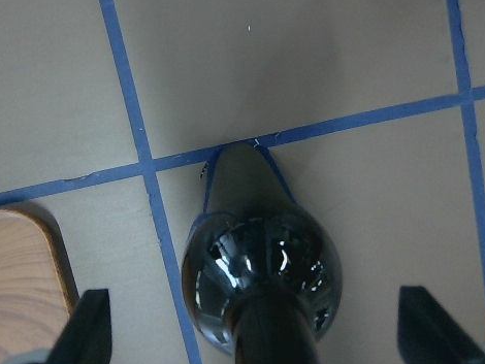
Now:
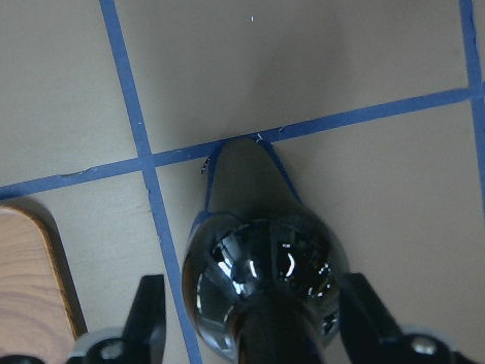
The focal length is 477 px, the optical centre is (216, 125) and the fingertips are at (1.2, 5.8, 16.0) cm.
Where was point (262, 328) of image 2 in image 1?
[257, 320]
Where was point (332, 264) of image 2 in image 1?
[325, 262]
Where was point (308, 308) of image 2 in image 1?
[300, 301]
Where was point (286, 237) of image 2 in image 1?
[280, 235]
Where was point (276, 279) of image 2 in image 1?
[270, 274]
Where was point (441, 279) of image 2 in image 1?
[434, 281]
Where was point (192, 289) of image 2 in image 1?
[191, 286]
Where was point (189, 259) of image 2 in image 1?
[188, 258]
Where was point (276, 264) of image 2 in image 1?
[270, 259]
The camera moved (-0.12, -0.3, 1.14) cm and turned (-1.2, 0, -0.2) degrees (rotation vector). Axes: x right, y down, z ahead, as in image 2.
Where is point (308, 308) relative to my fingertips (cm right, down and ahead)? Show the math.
In image 1: (300, 301)
Lens distortion: small
With the camera's turn undone = (300, 301) rotated by (1.2, 0, 0.2) degrees = (299, 290)
Parallax in y = 290 - 308 = -18 px
Pixels from centre = 290 - 125 = 165 px
Depth = (focal length * move down - pixels from centre * move ahead) / parallax = (477 * (-0.3) - 165 * 1.14) / (-18) = (-143.1 - 188.1) / (-18) = -331.2 / (-18) = 18.4 cm
Right of the camera = (x - centre x) * depth / focal length = (308 - 216) * 18.4 / 477 = 3.5 cm
Down from the camera = (y - centre y) * depth / focal length = (308 - 125) * 18.4 / 477 = 7.1 cm
From the fingertips = (right, down, depth) - fingertips = (3.5, 7.1, 18.4) - (1.2, 5.8, 16.0) = (2.3, 1.3, 2.4) cm
Between the fingers? no
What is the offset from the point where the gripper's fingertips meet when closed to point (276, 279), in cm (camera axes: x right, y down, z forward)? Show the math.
In image 1: (270, 274)
Lens distortion: small
With the camera's turn undone = (270, 274) rotated by (1.2, 0, 0.2) degrees = (269, 263)
Parallax in y = 263 - 279 = -16 px
Pixels from centre = 263 - 125 = 138 px
Depth = (focal length * move down - pixels from centre * move ahead) / parallax = (477 * (-0.3) - 138 * 1.14) / (-16) = (-143.1 - 157.32) / (-16) = -300.42 / (-16) = 18.8 cm
Right of the camera = (x - centre x) * depth / focal length = (276 - 216) * 18.8 / 477 = 2.4 cm
Down from the camera = (y - centre y) * depth / focal length = (279 - 125) * 18.8 / 477 = 6.1 cm
From the fingertips = (right, down, depth) - fingertips = (2.4, 6.1, 18.8) - (1.2, 5.8, 16.0) = (1.2, 0.3, 2.8) cm
Between the fingers? no
